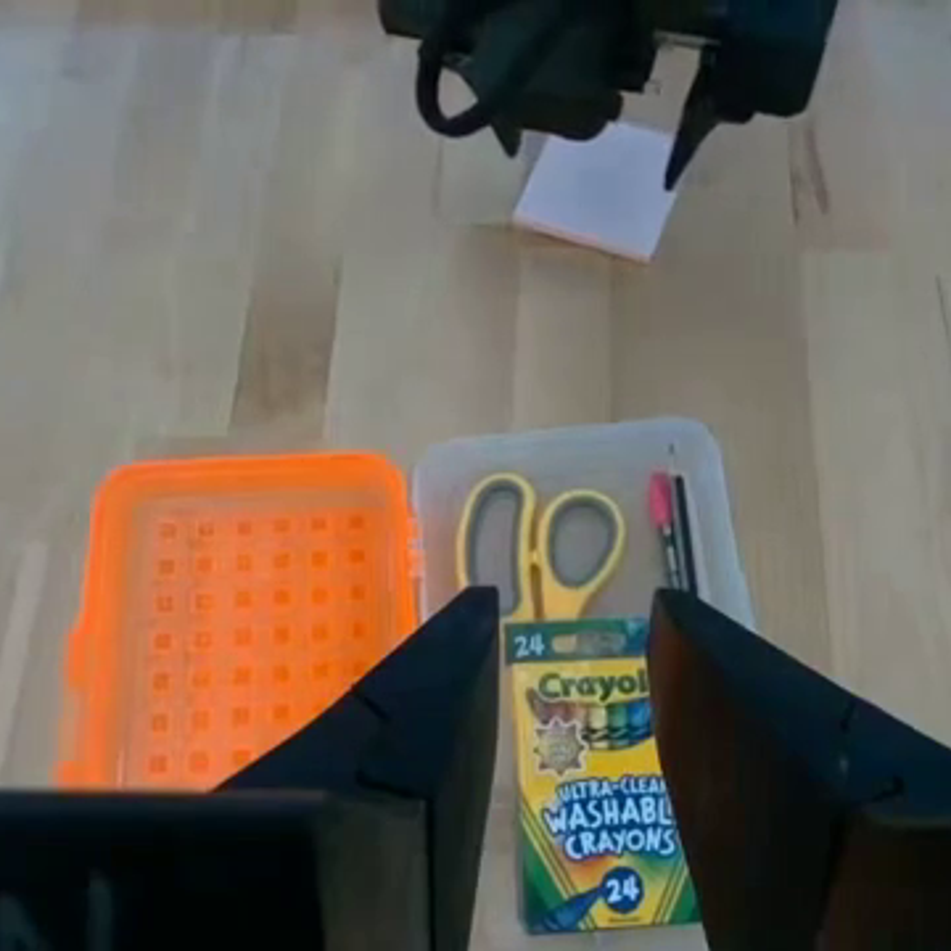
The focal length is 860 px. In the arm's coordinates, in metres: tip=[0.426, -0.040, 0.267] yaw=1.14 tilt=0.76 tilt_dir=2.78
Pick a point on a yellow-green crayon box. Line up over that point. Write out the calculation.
Yellow-green crayon box: at (606, 880)
Spot straight below the gripper: (569, 775)
Error right in the image ≈ 0.012 m
Error up in the image ≈ -0.036 m
Image right, in the arm's axes = (cos(yaw), sin(yaw)) = (cos(1.14), sin(1.14)) = (0.418, 0.909)
Image up, in the arm's axes = (-sin(yaw), cos(yaw)) = (-0.909, 0.418)
Move = error right × image right + error up × image up = 0.012 × (0.418, 0.909) + (-0.036) × (-0.909, 0.418) = (0.038, -0.004) m
Target = tip + move = (0.426, -0.040) + (0.038, -0.004) = (0.464, -0.044) m
Distance to move = √(0.038² + (-0.004)²) = 0.038 m
Lined up before moving (within 0.02 m)? 0.038 ≥ 0.02, so no
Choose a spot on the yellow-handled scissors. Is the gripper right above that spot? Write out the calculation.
Yellow-handled scissors: at (563, 593)
Spot straight below the gripper: (569, 775)
Error right in the image ≈ 0.000 m
Error up in the image ≈ 0.077 m
Image right, in the arm's axes = (cos(yaw), sin(yaw)) = (cos(1.14), sin(1.14)) = (0.418, 0.909)
Image up, in the arm's axes = (-sin(yaw), cos(yaw)) = (-0.909, 0.418)
Move = error right × image right + error up × image up = 0.000 × (0.418, 0.909) + 0.077 × (-0.909, 0.418) = (-0.070, 0.032) m
Target = tip + move = (0.426, -0.040) + (-0.070, 0.032) = (0.356, -0.008) m
Distance to move = √((-0.070)² + 0.032²) = 0.077 m
Lined up (within 0.02 m)? 0.077 ≥ 0.02, so no
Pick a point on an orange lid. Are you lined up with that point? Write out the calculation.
Orange lid: at (246, 598)
Spot straight below the gripper: (569, 775)
Error right in the image ≈ -0.140 m
Error up in the image ≈ 0.078 m
Image right, in the arm's axes = (cos(yaw), sin(yaw)) = (cos(1.14), sin(1.14)) = (0.418, 0.909)
Image up, in the arm's axes = (-sin(yaw), cos(yaw)) = (-0.909, 0.418)
Move = error right × image right + error up × image up = -0.140 × (0.418, 0.909) + 0.078 × (-0.909, 0.418) = (-0.129, -0.095) m
Target = tip + move = (0.426, -0.040) + (-0.129, -0.095) = (0.297, -0.135) m
Distance to move = √((-0.129)² + (-0.095)²) = 0.160 m
Lined up (within 0.02 m)? 0.160 ≥ 0.02, so no
